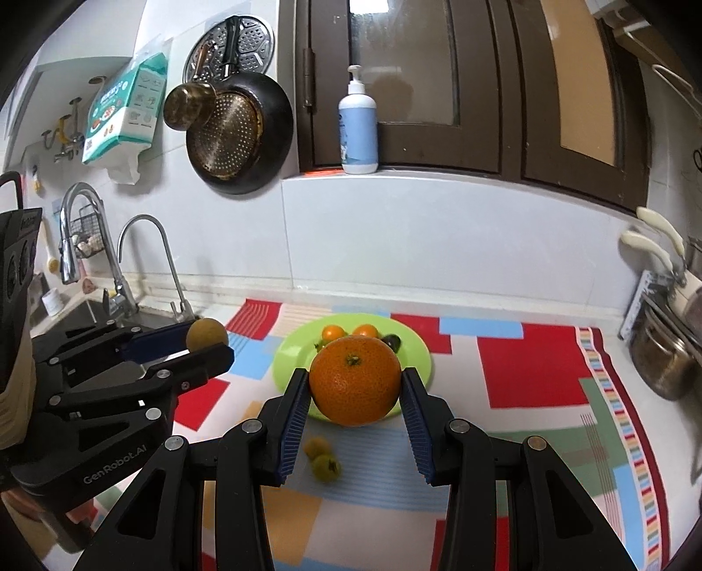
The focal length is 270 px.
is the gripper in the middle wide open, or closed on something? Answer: closed on something
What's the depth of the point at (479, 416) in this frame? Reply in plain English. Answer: About 28.7 cm from the camera.
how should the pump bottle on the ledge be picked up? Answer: grip its body, keep it upright
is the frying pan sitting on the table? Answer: no, it's hanging up
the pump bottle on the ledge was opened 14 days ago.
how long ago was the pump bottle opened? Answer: it was opened 14 days ago.
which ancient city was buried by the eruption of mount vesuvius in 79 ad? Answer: pompeii was buried by that eruption.
